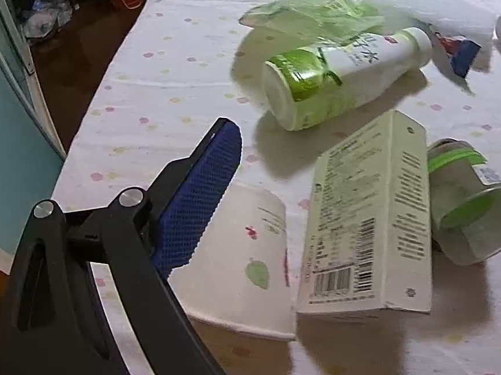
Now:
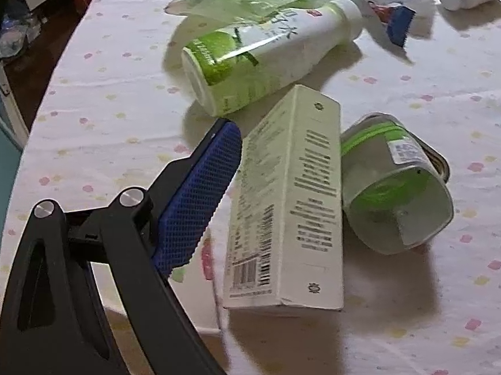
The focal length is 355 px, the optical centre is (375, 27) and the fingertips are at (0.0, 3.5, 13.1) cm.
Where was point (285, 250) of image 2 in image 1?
[388, 259]
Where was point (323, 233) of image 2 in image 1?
[417, 244]
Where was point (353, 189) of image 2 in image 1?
[443, 206]
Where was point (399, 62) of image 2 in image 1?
[462, 92]
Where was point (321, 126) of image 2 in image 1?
[413, 149]
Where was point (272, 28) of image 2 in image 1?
[354, 51]
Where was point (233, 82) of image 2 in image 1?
[316, 100]
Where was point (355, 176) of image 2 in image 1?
[442, 194]
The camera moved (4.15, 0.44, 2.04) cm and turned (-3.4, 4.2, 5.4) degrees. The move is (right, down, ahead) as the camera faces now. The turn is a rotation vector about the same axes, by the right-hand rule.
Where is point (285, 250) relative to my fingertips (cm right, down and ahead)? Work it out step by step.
Match in image 1: (388, 259)
Lens distortion: too large to triangulate
Depth ≈ 11.9 cm
Right of the camera ≈ -3.6 cm
Down from the camera ≈ 9.0 cm
From the fingertips = (right, down, depth) - fingertips = (-3.6, 9.0, 11.9) - (0.0, 3.5, 13.1) = (-3.6, 5.5, -1.2) cm
Would the fingertips close on that exact spot? no
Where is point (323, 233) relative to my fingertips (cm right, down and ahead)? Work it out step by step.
Match in image 1: (417, 244)
Lens distortion: too large to triangulate
Depth ≈ 13.4 cm
Right of the camera ≈ -2.3 cm
Down from the camera ≈ 9.0 cm
From the fingertips = (right, down, depth) - fingertips = (-2.3, 9.0, 13.4) - (0.0, 3.5, 13.1) = (-2.3, 5.5, 0.3) cm
Would the fingertips close on that exact spot? no
